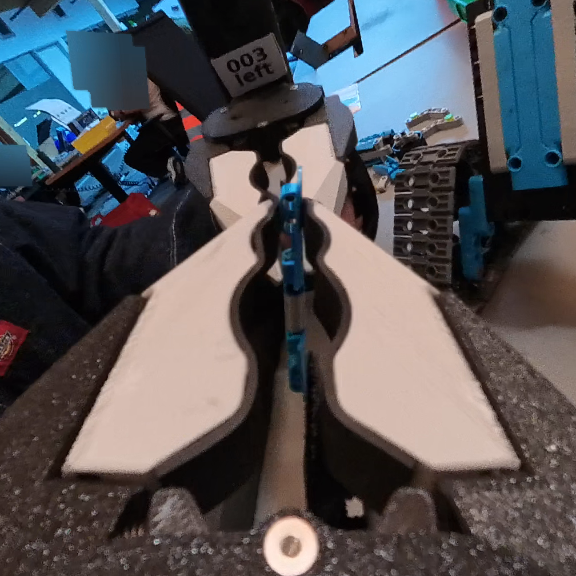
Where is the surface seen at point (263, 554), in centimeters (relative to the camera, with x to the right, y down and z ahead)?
(-0.3, 2.9, 5.4)

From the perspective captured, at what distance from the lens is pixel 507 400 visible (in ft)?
0.242

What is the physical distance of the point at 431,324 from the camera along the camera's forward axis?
0.088m

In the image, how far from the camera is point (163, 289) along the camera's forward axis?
0.320 ft

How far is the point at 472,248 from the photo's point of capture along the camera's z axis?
0.241 meters

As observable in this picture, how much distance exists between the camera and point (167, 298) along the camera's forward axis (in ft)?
0.311

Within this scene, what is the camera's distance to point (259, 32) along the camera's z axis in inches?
9.51

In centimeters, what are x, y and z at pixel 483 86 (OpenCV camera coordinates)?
(9.0, -9.4, 20.3)

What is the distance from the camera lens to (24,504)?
6.3cm

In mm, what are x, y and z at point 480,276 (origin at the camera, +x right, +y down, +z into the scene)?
(104, -7, 245)

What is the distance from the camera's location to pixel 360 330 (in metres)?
0.087

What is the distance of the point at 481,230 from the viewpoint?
0.766 feet
